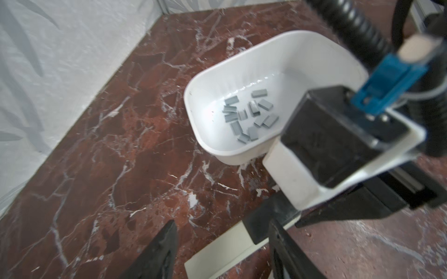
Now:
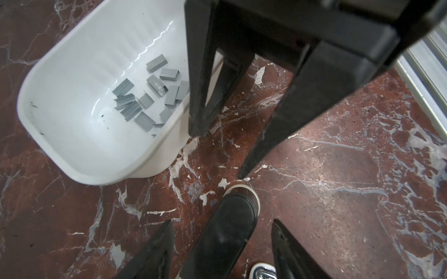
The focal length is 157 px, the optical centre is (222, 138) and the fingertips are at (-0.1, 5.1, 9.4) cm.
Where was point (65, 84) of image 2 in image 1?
[204, 87]
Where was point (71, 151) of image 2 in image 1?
[198, 126]
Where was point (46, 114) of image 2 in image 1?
[192, 100]
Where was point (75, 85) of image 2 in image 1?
[208, 89]
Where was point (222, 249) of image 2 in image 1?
[275, 215]
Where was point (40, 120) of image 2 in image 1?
[189, 103]
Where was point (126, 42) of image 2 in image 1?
[248, 74]
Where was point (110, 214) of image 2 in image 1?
[195, 173]
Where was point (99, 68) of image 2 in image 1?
[225, 83]
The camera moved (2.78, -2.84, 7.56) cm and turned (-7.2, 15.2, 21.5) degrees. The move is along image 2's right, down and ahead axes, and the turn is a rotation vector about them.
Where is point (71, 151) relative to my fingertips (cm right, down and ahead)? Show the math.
Match in image 1: (198, 126)
Lens distortion: small
With the camera's turn undone = (198, 126) rotated by (7.2, -15.2, -21.5) degrees = (146, 123)
Shift in x = 146 - 71 = 75 px
Pixels from centre = 146 - 222 = -76 px
Depth = (focal length * move right - pixels from centre * move ahead) / shift = (157 * 2.78 - (-76) * 7.56) / 75 = (436.46 - (-574.56)) / 75 = 1011.02 / 75 = 13.5 cm
Right of the camera = (x - centre x) * depth / focal length = (71 - 222) * 13.5 / 157 = -13.0 cm
Down from the camera = (y - centre y) * depth / focal length = (151 - 138) * 13.5 / 157 = 1.1 cm
Offset = (right, down, depth) - fingertips = (-13.0, 1.1, 13.5) - (-0.1, 5.1, 9.4) = (-12.9, -4.0, 4.1) cm
Is that point where the fingertips would close? no
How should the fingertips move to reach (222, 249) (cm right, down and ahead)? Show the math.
Match in image 1: (275, 215)
Lens distortion: small
With the camera's turn undone = (275, 215) rotated by (7.2, -15.2, -21.5) degrees = (249, 174)
Shift in y = 174 - 249 = -75 px
Pixels from centre = 174 - 138 = 36 px
Depth = (focal length * move down - pixels from centre * move ahead) / shift = (157 * (-2.84) - 36 * 7.56) / (-75) = (-445.88 - 272.16) / (-75) = -718.04 / (-75) = 9.6 cm
Right of the camera ≈ 0.0 cm
Down from the camera ≈ 6.3 cm
Offset = (right, down, depth) - fingertips = (0.0, 6.3, 9.6) - (-0.1, 5.1, 9.4) = (0.1, 1.2, 0.2) cm
Is that point where the fingertips would close? maybe
